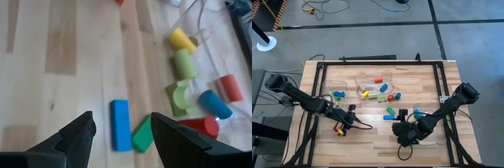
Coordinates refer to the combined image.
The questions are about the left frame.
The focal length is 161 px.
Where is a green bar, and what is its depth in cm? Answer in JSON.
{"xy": [142, 135], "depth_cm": 24.5}
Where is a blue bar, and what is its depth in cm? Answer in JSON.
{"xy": [120, 124], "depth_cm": 23.7}
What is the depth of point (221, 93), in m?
0.37
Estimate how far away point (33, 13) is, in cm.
25.4
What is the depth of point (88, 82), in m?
0.26
